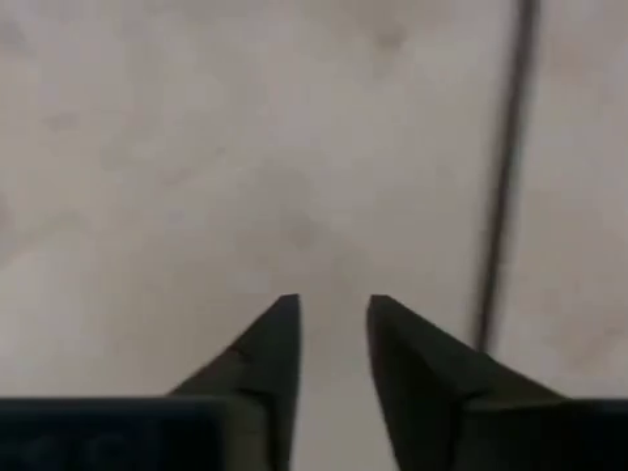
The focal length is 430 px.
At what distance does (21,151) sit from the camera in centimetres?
12.1

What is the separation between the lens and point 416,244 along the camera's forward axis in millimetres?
139

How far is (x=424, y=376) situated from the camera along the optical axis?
7.1 centimetres

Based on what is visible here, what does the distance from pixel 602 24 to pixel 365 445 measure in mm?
161

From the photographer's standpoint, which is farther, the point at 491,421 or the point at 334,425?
the point at 334,425

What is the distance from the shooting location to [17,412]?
0.109ft

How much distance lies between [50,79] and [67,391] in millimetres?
96

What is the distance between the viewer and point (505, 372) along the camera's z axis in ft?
0.219

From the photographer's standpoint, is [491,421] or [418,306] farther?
[418,306]

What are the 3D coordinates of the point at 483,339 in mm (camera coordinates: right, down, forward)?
(57, 35, 144)

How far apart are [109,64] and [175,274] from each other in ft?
0.218

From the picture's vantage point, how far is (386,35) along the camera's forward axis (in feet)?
0.443

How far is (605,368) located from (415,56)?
0.125 metres

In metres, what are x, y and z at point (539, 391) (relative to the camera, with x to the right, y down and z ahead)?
(0.032, 0.022, 0.061)

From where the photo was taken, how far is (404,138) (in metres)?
0.137

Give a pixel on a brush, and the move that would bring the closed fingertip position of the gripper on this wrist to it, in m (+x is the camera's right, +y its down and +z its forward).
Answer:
(509, 170), offset (0.060, -0.040, 0.033)

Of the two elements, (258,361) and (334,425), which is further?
(334,425)

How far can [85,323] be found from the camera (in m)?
0.126
